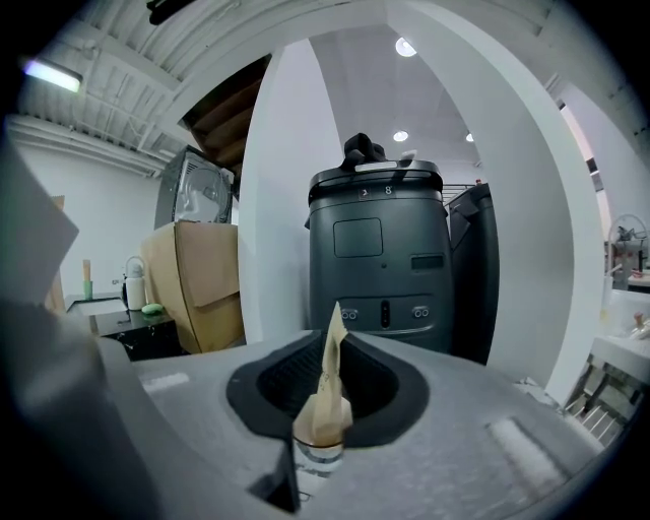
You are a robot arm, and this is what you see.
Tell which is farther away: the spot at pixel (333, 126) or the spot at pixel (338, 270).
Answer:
The spot at pixel (333, 126).
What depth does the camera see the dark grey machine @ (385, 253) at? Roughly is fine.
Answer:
468 millimeters.
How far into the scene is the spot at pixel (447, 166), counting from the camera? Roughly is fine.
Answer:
4638 millimeters.
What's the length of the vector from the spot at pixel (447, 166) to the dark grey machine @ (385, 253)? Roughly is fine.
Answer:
7027 millimeters.
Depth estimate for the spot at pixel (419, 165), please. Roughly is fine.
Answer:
403 millimeters.
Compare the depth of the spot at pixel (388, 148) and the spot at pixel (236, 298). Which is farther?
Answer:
The spot at pixel (388, 148).
